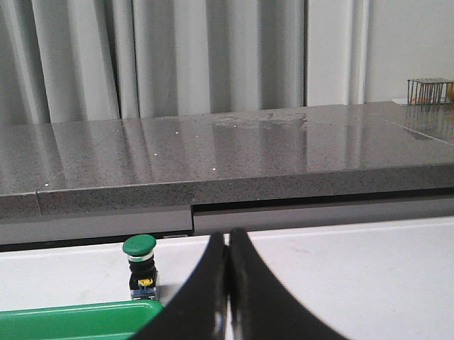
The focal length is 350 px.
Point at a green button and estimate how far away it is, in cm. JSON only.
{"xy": [139, 244], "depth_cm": 39.9}
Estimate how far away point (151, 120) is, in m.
1.060
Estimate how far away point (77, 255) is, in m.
0.531
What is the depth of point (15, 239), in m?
0.561
